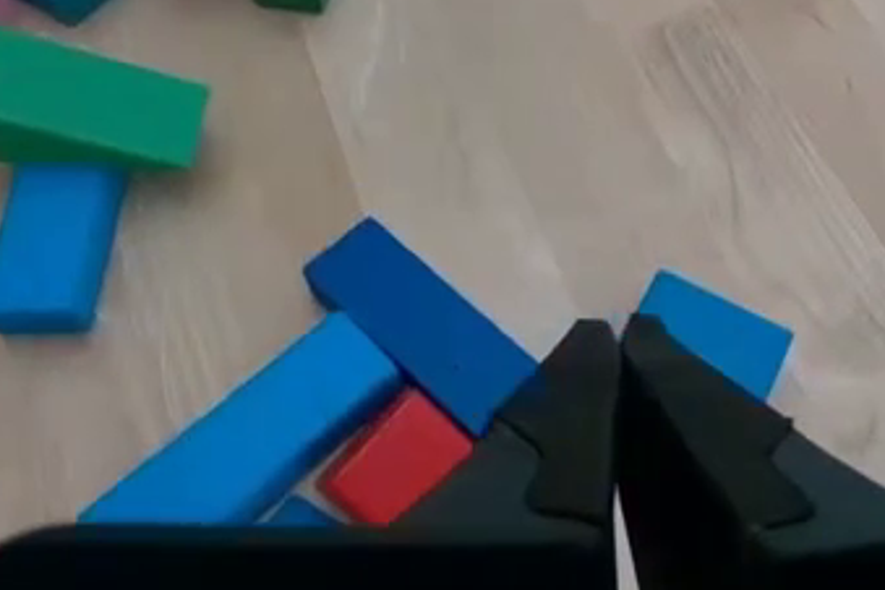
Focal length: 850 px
> Compared with the jaws, is the small blue block @ (45,275) on the left or the right?
left
> how far left right up down to get on the red block @ (411,447)
left by 4.0 centimeters, then down by 6.3 centimeters
> Please estimate how far the small blue block @ (45,275) lies ahead of the gripper tips along its pointing axis.
10.1 centimeters
> would 8 centimeters of forward travel leave the gripper short of the red block @ (411,447)
(Y/N)
N
